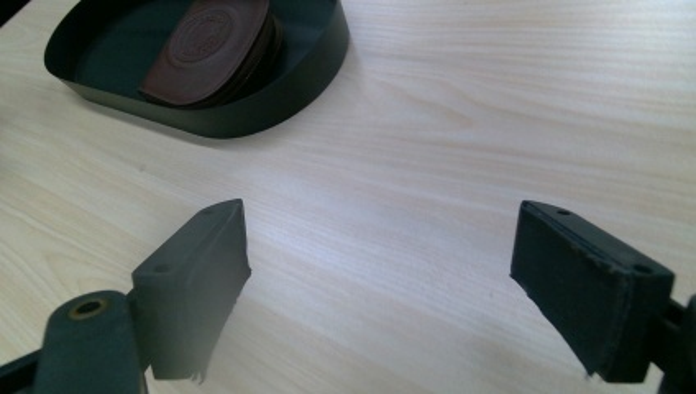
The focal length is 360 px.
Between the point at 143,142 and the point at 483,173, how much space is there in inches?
9.37

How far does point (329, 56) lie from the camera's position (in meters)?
0.229

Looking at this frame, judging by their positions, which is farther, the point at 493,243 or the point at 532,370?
the point at 493,243

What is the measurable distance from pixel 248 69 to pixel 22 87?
11.70 inches

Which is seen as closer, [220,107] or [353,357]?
[353,357]

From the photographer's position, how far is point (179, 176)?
0.779ft

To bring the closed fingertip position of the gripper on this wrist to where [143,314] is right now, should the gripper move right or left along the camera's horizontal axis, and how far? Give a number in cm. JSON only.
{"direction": "left", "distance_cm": 4.6}

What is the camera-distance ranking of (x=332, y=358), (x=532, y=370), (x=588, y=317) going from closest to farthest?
(x=588, y=317) → (x=532, y=370) → (x=332, y=358)

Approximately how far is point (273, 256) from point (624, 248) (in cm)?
15.3

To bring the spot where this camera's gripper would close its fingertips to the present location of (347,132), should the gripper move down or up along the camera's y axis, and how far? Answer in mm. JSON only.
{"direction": "up", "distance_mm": 46}

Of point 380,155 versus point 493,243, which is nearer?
point 493,243

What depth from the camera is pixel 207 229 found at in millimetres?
83

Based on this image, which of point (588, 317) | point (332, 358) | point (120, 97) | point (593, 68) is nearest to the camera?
point (588, 317)

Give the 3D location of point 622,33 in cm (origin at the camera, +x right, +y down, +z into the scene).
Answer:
(15.1, -9.0, 19.4)

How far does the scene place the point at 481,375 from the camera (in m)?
0.140

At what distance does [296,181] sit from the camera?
0.208 m

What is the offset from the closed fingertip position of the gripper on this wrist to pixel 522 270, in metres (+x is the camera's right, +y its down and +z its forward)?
(0.038, 0.013, -0.018)

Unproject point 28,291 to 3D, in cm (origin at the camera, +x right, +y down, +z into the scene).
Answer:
(-20.3, 6.0, 22.5)

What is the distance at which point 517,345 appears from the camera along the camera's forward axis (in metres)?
0.141

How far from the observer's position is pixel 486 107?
0.197 meters

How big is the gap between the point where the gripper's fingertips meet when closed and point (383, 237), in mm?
68

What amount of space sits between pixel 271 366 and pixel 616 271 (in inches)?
5.68

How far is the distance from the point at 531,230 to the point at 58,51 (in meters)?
0.418

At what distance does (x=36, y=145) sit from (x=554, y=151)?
15.39 inches

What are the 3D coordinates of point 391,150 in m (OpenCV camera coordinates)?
(0.025, -0.026, 0.201)

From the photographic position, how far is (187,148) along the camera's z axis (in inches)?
9.76

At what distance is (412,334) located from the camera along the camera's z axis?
0.505 ft
